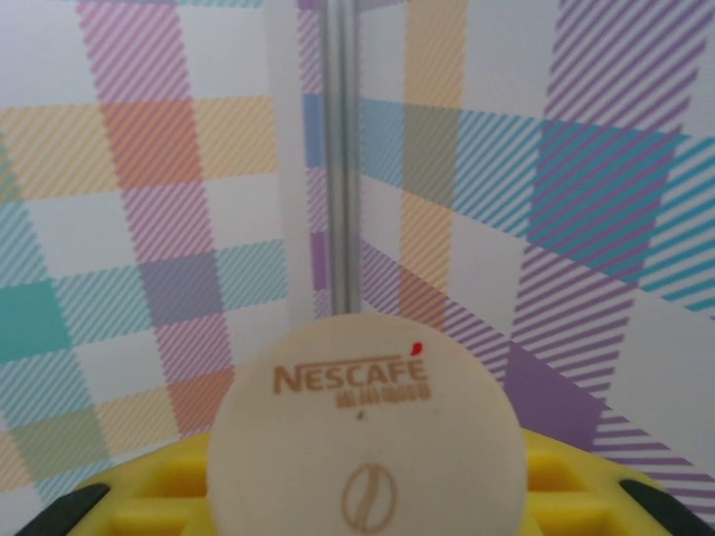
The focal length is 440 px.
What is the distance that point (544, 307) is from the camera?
0.323 metres

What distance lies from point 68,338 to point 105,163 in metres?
0.209

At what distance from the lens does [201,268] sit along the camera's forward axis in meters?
0.543

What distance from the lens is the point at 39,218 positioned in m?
0.447

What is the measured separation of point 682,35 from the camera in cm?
21.1

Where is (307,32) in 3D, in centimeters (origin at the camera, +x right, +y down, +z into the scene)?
(-5.1, -26.9, 49.6)

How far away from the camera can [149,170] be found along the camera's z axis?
0.475 m

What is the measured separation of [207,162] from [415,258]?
25.9 centimetres

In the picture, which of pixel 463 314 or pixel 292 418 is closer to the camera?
pixel 292 418

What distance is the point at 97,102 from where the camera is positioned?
0.432 meters

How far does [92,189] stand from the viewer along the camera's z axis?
1.503ft

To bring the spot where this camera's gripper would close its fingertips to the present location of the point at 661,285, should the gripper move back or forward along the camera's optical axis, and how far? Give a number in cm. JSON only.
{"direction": "forward", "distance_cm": 15.0}

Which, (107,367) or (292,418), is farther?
(107,367)

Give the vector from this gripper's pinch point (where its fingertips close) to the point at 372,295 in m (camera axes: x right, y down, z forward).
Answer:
(0.025, -0.001, 0.492)

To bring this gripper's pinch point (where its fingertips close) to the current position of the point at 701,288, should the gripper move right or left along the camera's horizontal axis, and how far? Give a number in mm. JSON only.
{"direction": "right", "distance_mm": 180}

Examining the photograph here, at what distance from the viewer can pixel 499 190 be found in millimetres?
340

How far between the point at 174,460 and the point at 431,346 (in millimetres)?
45

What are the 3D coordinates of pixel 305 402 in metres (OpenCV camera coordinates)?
(-0.006, 0.018, 0.061)

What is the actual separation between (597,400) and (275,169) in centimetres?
41.4

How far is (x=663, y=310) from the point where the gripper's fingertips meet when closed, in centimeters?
23.1

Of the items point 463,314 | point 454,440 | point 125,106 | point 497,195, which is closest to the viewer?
point 454,440

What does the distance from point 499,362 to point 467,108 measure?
21.5 cm

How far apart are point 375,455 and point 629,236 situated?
25.8cm

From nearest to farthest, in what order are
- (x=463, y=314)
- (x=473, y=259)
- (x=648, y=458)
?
(x=648, y=458) → (x=473, y=259) → (x=463, y=314)

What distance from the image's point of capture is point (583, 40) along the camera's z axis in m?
0.256

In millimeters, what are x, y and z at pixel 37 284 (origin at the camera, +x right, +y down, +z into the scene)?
(-339, 16, 468)

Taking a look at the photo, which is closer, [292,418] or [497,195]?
[292,418]
